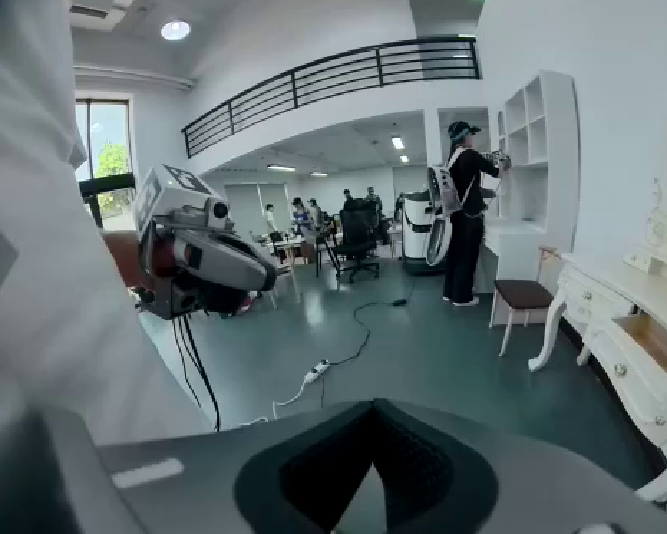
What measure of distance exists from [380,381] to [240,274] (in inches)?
54.81

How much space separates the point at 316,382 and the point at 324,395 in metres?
0.140

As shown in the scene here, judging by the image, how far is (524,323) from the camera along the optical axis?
134.0 centimetres

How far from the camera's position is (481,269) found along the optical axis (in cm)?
187.3

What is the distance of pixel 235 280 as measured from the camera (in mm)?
174

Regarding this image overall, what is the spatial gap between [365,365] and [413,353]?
37.7 cm

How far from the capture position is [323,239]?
317.1cm

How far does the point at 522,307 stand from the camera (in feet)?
3.144

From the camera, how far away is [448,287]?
76.78 inches

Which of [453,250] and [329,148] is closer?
[453,250]

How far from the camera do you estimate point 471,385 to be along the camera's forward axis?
1.030 meters

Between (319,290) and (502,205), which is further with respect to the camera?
(319,290)

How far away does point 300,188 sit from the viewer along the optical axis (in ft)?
15.230

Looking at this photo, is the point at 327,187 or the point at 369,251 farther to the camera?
the point at 327,187

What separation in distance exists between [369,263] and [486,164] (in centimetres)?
211.7

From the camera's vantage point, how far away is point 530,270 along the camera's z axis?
3.974ft

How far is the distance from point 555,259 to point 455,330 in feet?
3.111

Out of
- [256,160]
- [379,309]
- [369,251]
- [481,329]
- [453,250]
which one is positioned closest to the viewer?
[481,329]

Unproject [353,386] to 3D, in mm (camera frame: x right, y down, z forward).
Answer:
(113, 791, 1297)

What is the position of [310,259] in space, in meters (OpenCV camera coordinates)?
(-0.414, -0.144, 3.971)

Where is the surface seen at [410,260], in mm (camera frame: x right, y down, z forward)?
(1038, -105, 2816)

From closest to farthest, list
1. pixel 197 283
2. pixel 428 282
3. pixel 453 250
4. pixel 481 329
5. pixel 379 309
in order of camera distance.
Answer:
pixel 197 283 → pixel 481 329 → pixel 453 250 → pixel 379 309 → pixel 428 282

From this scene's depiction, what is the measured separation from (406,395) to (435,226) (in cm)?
142.5
